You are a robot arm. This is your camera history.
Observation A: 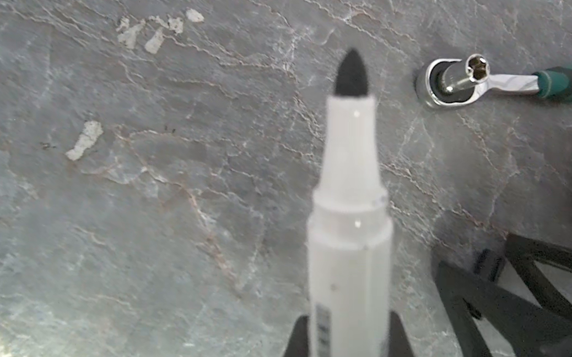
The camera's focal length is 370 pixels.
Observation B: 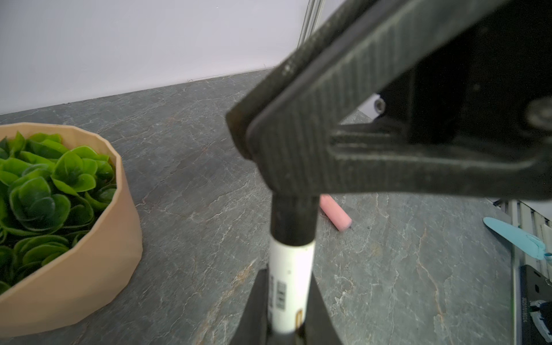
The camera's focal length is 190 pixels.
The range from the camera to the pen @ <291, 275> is 5.6 cm.
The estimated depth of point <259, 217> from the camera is 28.9 cm.
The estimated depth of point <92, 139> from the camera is 16.7 cm.
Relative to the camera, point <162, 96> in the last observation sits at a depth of 41.0 cm.
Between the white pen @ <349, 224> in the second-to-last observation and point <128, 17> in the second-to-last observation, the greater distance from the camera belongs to point <128, 17> in the second-to-last observation.
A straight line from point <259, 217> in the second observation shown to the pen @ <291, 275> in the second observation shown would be 23.8 cm long.
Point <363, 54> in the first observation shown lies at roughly 19.5 cm from the camera.
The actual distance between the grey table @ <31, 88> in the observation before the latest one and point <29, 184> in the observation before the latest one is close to 3.6 cm.
